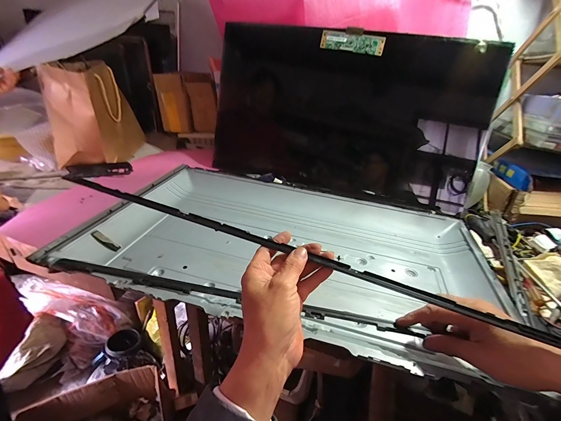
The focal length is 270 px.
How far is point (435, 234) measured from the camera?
0.61 meters

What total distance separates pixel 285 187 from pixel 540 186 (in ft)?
2.13

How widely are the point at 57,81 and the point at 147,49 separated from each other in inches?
13.53

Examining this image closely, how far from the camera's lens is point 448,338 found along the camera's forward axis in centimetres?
32.5

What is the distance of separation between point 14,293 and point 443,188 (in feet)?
9.07

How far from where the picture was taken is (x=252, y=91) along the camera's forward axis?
133.1 centimetres

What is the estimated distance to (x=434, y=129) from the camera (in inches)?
84.85

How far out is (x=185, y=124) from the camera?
941 millimetres

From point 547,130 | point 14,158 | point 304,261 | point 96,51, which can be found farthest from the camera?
point 96,51

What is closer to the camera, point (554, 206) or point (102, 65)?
point (554, 206)

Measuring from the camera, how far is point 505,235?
58.8 centimetres

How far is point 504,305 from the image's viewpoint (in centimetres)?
42.0

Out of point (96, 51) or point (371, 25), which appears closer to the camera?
point (371, 25)

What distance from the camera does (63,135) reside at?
2.368ft

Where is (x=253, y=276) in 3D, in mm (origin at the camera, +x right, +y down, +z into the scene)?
(-29, 71, 292)

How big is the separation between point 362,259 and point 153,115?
2.944 feet

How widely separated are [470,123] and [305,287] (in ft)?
8.88

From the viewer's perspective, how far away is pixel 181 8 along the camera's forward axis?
0.95 m

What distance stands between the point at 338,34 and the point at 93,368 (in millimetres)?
1403

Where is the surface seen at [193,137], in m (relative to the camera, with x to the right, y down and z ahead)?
(-0.309, -0.257, 0.960)

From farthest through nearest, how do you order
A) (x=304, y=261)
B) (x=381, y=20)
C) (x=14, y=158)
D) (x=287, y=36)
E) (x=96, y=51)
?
(x=287, y=36), (x=96, y=51), (x=14, y=158), (x=381, y=20), (x=304, y=261)

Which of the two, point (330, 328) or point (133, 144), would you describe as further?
point (133, 144)

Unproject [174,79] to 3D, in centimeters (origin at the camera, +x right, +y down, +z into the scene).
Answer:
(-33.6, -41.6, 86.5)
